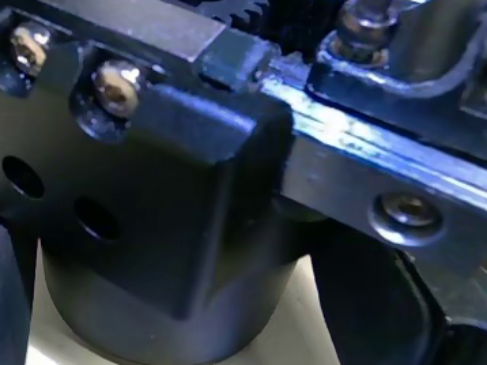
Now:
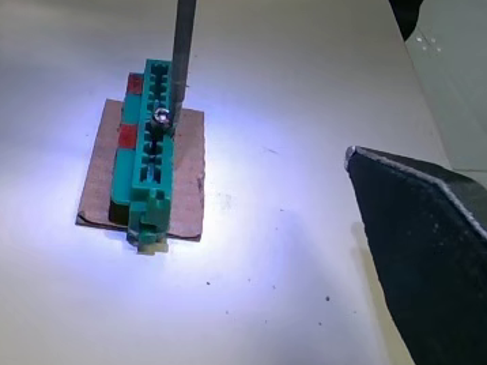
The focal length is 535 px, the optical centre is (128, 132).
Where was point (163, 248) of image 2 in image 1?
out of view
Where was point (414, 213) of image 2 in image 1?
on the gripper
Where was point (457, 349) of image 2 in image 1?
on the gripper
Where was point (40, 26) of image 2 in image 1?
hidden
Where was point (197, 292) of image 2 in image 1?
out of view
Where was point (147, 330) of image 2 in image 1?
out of view
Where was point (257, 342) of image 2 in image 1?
out of view
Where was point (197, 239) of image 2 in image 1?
out of view
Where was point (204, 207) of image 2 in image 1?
out of view
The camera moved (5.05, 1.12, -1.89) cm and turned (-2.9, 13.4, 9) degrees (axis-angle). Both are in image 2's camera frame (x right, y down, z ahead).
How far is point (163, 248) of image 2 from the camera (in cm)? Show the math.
Match in image 1: out of view, so can't triangulate
Estimated depth ≈ 11.8 cm
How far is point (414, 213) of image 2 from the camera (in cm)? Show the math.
Match in image 1: it moves with the camera, so can't triangulate
Estimated depth ≈ 7.9 cm
